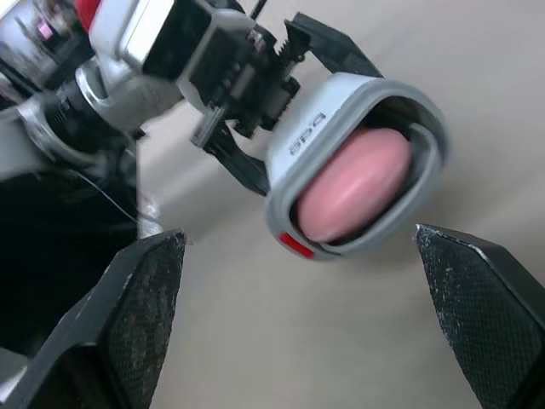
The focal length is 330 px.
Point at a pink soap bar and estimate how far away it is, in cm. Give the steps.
Location: (360, 181)
Endpoints: (312, 239), (399, 133)
Apparent span = sqrt((399 - 312)^2 + (239 - 133)^2) = 137 px
Actual span: about 4.9 cm
Distance from the camera = focal length * actual span / apparent span = 330 * 4.9 / 137 = 11.8 cm
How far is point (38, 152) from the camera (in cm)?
27.9
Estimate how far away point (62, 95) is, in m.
0.268
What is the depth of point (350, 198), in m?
0.114
